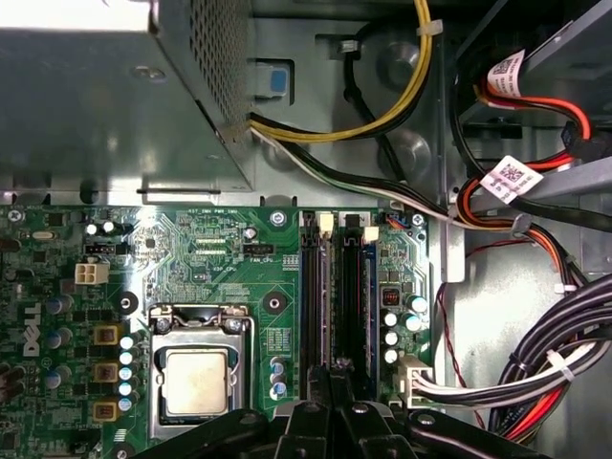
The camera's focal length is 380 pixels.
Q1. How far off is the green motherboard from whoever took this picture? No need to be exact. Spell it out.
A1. eight inches

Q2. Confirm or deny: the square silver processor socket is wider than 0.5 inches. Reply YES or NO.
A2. YES

